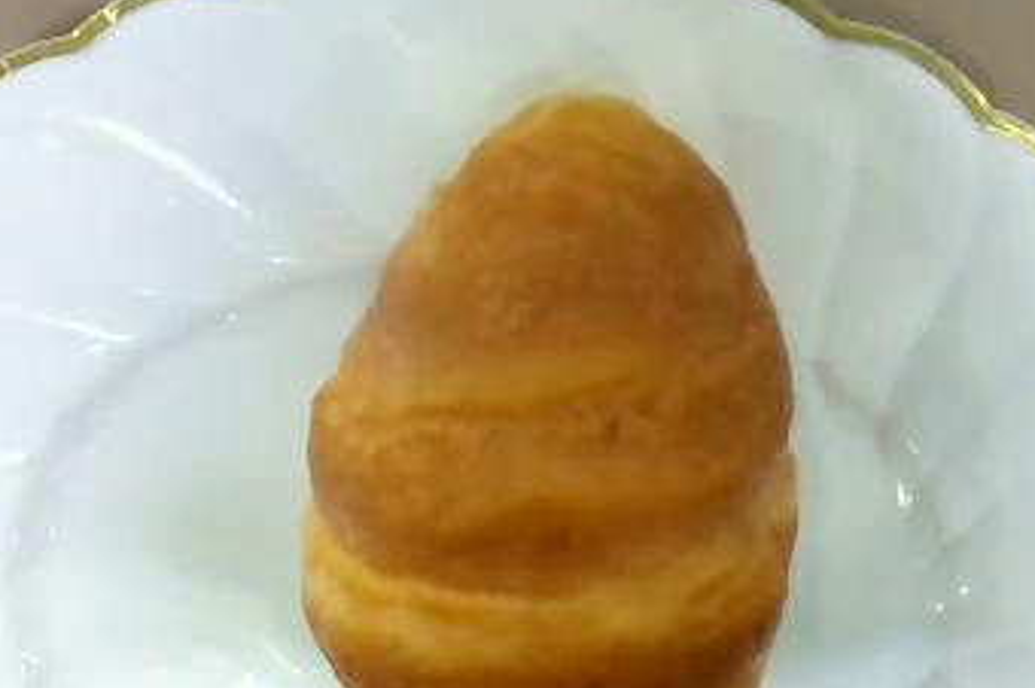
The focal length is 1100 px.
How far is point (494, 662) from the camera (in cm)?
9.3
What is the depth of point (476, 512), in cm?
9.3
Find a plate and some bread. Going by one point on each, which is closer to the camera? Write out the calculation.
Plate: at (62, 418), depth: about 13.4 cm
Bread: at (552, 509), depth: about 9.2 cm
Depths: 9.2 < 13.4
Closer to the camera: bread
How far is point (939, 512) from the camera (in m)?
0.140
